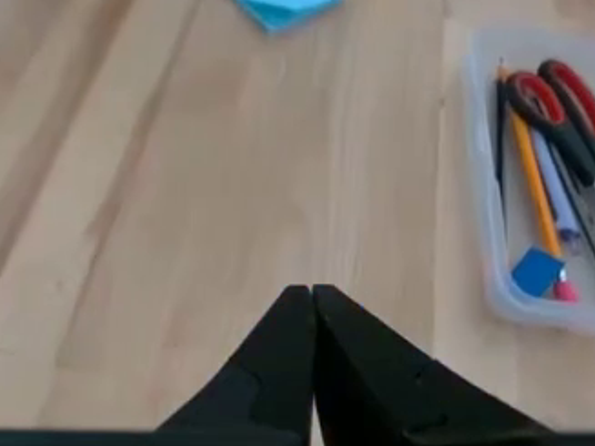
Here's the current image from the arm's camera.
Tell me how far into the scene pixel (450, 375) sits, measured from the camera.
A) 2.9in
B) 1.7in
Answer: A
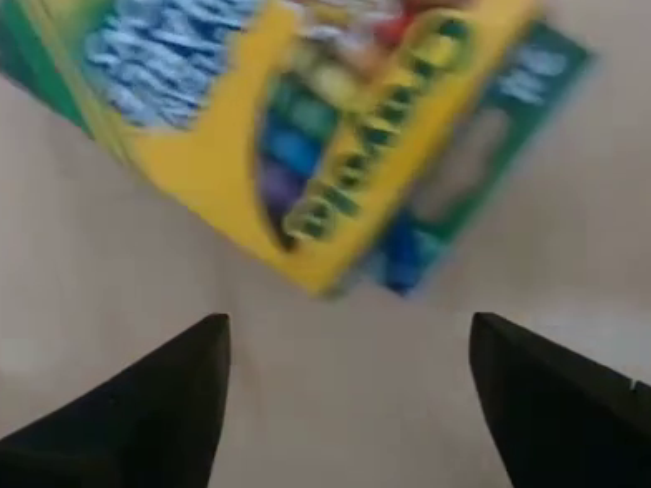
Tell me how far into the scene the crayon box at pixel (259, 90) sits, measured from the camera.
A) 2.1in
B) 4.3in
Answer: B
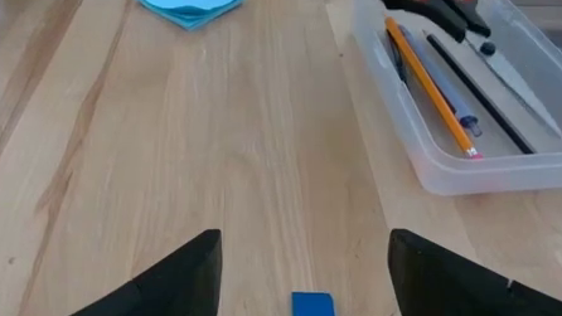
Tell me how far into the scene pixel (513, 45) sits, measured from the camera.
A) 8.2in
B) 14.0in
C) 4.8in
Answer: B
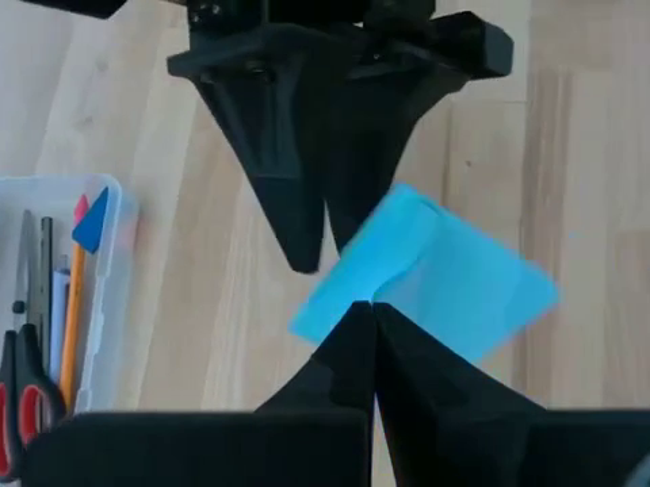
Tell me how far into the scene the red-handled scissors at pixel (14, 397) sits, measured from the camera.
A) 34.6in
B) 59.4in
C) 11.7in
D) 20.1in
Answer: C
